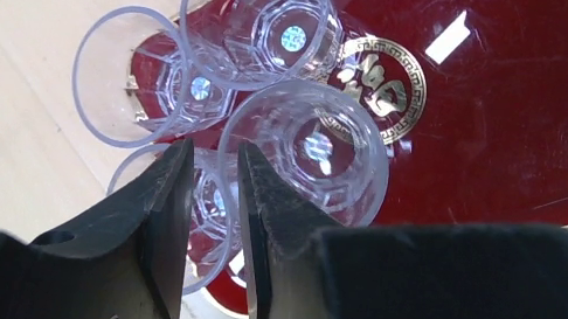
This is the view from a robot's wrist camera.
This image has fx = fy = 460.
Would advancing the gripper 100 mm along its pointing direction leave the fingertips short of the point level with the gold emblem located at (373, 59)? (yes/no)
no
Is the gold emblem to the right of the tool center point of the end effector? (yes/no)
yes
